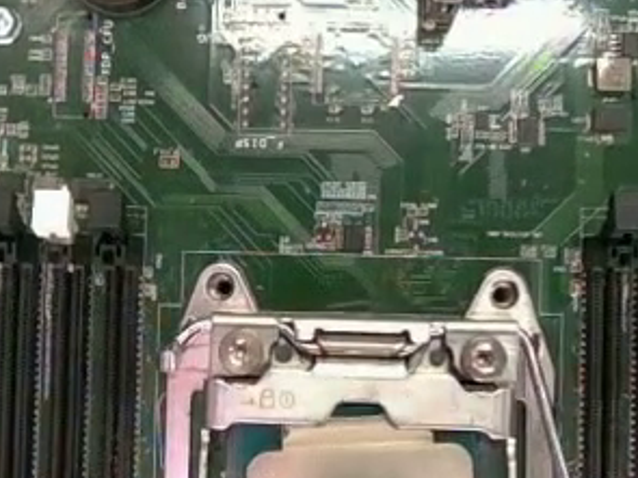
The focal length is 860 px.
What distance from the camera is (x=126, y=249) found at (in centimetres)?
16.6

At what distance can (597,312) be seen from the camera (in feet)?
0.55

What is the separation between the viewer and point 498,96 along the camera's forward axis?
0.17 metres

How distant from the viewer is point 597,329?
16.7 centimetres

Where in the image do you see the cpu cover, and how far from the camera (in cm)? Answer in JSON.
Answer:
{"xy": [197, 476], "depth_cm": 16.4}

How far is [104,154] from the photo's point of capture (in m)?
0.17

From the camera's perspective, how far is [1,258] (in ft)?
0.53

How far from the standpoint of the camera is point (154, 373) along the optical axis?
0.17 m

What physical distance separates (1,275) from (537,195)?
107 millimetres

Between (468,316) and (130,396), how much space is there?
68 mm

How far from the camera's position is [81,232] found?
16.1 cm

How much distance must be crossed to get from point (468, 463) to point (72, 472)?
7.6 cm

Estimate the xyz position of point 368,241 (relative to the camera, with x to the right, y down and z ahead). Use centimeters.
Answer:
(1.0, 0.1, 17.1)

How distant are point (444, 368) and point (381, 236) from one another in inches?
1.13

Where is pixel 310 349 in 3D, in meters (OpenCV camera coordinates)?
(-0.002, 0.021, 0.164)
